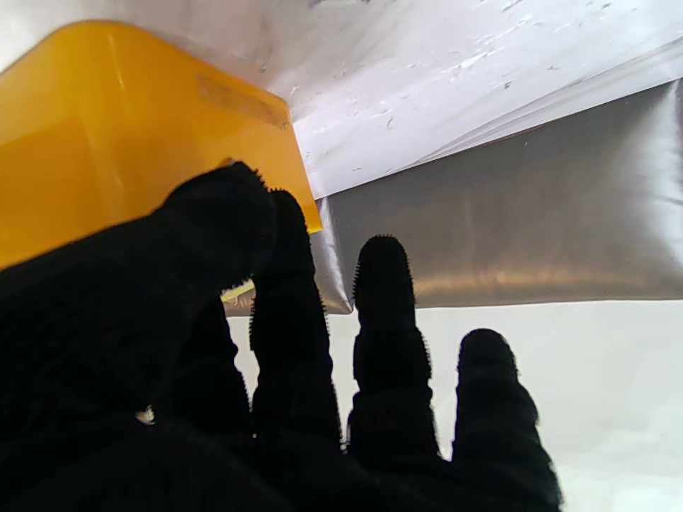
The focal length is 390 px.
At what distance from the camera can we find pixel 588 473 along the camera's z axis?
0.44m

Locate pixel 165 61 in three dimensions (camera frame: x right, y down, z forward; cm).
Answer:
(-4.9, -5.4, 10.4)

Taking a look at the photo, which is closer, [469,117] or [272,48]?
[272,48]

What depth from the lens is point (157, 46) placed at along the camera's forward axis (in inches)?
4.03

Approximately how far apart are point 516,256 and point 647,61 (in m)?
0.22

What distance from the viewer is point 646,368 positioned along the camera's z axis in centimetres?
40.6

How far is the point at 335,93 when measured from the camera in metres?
0.18

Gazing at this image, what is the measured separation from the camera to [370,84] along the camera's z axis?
7.16 inches

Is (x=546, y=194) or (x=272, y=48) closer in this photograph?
(x=272, y=48)

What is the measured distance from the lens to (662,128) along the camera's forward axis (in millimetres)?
372

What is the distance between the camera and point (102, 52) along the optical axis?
8.6 cm

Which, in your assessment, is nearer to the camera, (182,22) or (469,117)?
(182,22)

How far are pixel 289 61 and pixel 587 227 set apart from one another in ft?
1.26

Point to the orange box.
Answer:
(64, 129)

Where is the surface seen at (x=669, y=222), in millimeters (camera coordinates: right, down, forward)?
(295, -30, 382)

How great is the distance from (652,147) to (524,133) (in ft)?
0.35

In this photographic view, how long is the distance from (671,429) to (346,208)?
1.402ft

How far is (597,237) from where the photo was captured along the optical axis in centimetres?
41.1
